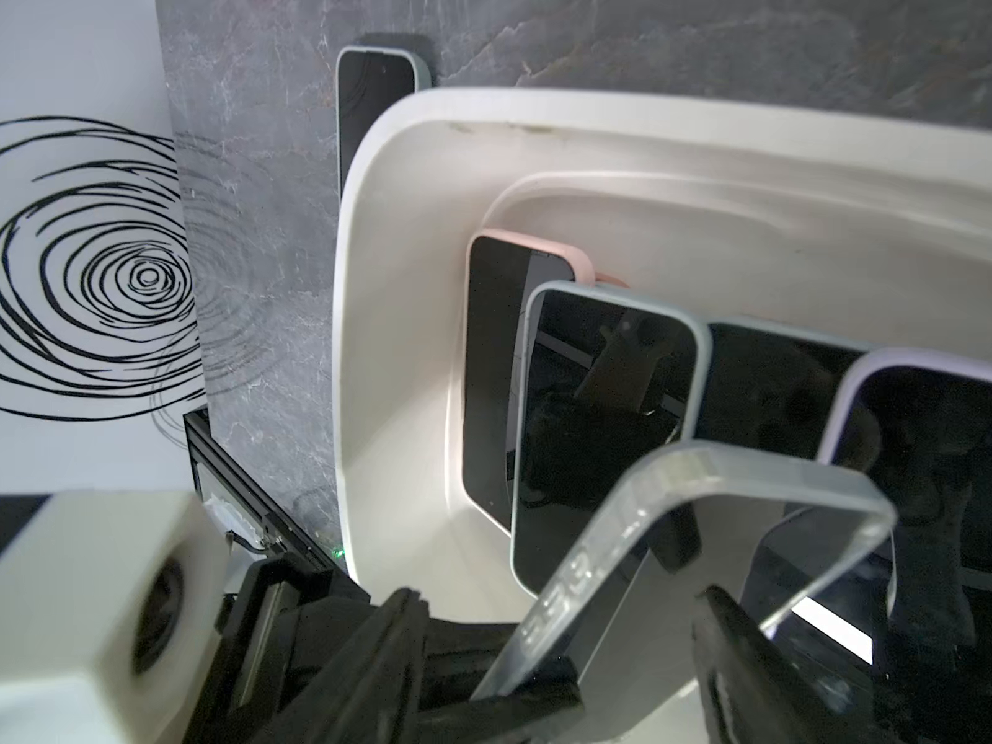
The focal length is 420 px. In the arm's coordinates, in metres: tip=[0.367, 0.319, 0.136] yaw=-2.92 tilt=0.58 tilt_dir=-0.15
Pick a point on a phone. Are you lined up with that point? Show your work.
Phone: pixel (514, 261)
Where the gripper would land: (564, 603)
Error right in the image ≈ -0.078 m
Error up in the image ≈ 0.069 m
Image right, in the arm's axes = (cos(yaw), sin(yaw)) = (cos(-2.92), sin(-2.92)) = (-0.976, -0.220)
Image up, in the arm's axes = (-sin(yaw), cos(yaw)) = (0.220, -0.976)
Move = error right · image right + error up · image up = -0.078 · (-0.976, -0.220) + 0.069 · (0.220, -0.976) = (0.091, -0.050) m
Goal = tip + move = (0.367, 0.319) + (0.091, -0.050) = (0.458, 0.269) m
Distance to move = √(0.091² + (-0.050)²) = 0.104 m
Lined up (within 0.02 m)? 0.104 ≥ 0.02, so no
